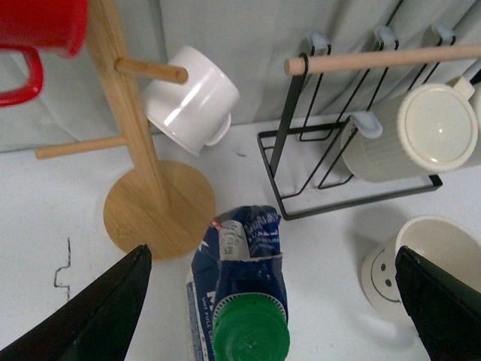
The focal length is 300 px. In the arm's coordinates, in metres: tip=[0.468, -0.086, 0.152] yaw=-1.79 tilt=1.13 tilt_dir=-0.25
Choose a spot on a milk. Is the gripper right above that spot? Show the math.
Milk: at (241, 289)
Where the gripper would land: (257, 271)
Gap right in the image: about -0.006 m
Gap up in the image: about -0.007 m
Image right, in the arm's axes = (cos(yaw), sin(yaw)) = (cos(-1.79), sin(-1.79)) = (-0.217, -0.976)
Image up, in the arm's axes = (-sin(yaw), cos(yaw)) = (0.976, -0.217)
Move = gap right * image right + gap up * image up = -0.006 * (-0.217, -0.976) + (-0.007) * (0.976, -0.217) = (-0.006, 0.007) m
Goal = tip + move = (0.468, -0.086) + (-0.006, 0.007) = (0.462, -0.079) m
Distance to move = sqrt((-0.006)^2 + 0.007^2) = 0.009 m
Lined up (within 0.02 m)? 0.009 < 0.02, so yes
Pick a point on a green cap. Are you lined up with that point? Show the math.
Green cap: at (252, 335)
Where the gripper would land: (257, 271)
Gap right in the image: about -0.001 m
Gap up in the image: about -0.023 m
Image right, in the arm's axes = (cos(yaw), sin(yaw)) = (cos(-1.79), sin(-1.79)) = (-0.217, -0.976)
Image up, in the arm's axes = (-sin(yaw), cos(yaw)) = (0.976, -0.217)
Move = gap right * image right + gap up * image up = -0.001 * (-0.217, -0.976) + (-0.023) * (0.976, -0.217) = (-0.022, 0.006) m
Goal = tip + move = (0.468, -0.086) + (-0.022, 0.006) = (0.446, -0.080) m
Distance to move = sqrt((-0.022)^2 + 0.006^2) = 0.023 m
Lined up (within 0.02 m)? 0.023 >= 0.02, so no
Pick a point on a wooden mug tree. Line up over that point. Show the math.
Wooden mug tree: at (153, 203)
Where the gripper would land: (257, 271)
Gap right in the image: about -0.084 m
Gap up in the image: about 0.125 m
Image right, in the arm's axes = (cos(yaw), sin(yaw)) = (cos(-1.79), sin(-1.79)) = (-0.217, -0.976)
Image up, in the arm's axes = (-sin(yaw), cos(yaw)) = (0.976, -0.217)
Move = gap right * image right + gap up * image up = -0.084 * (-0.217, -0.976) + 0.125 * (0.976, -0.217) = (0.140, 0.055) m
Goal = tip + move = (0.468, -0.086) + (0.140, 0.055) = (0.608, -0.031) m
Distance to move = sqrt(0.140^2 + 0.055^2) = 0.150 m
Lined up already (within 0.02 m)? 0.150 >= 0.02, so no
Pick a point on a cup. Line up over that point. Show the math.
Cup: at (443, 244)
Where the gripper would land: (257, 271)
Gap right in the image: about 0.211 m
Gap up in the image: about 0.082 m
Image right, in the arm's axes = (cos(yaw), sin(yaw)) = (cos(-1.79), sin(-1.79)) = (-0.217, -0.976)
Image up, in the arm's axes = (-sin(yaw), cos(yaw)) = (0.976, -0.217)
Move = gap right * image right + gap up * image up = 0.211 * (-0.217, -0.976) + 0.082 * (0.976, -0.217) = (0.034, -0.224) m
Goal = tip + move = (0.468, -0.086) + (0.034, -0.224) = (0.502, -0.310) m
Distance to move = sqrt(0.034^2 + (-0.224)^2) = 0.227 m
Lined up already (within 0.02 m)? 0.227 >= 0.02, so no
